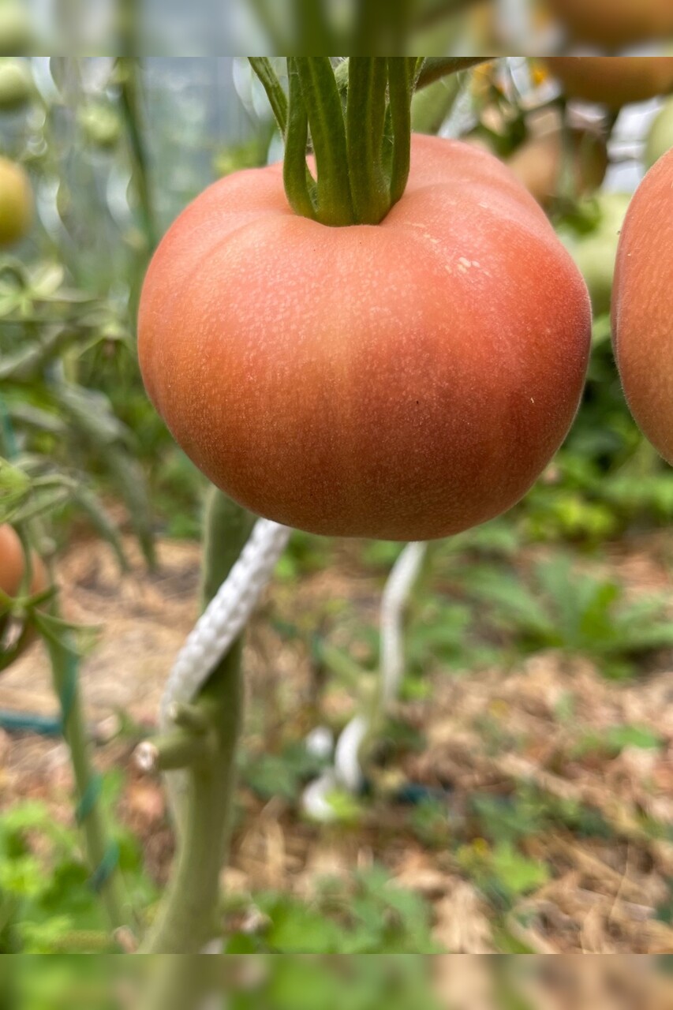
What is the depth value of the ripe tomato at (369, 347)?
21.2 cm
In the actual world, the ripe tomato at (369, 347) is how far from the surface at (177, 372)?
4.0 cm
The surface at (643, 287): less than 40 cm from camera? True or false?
true
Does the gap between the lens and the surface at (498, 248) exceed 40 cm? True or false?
false
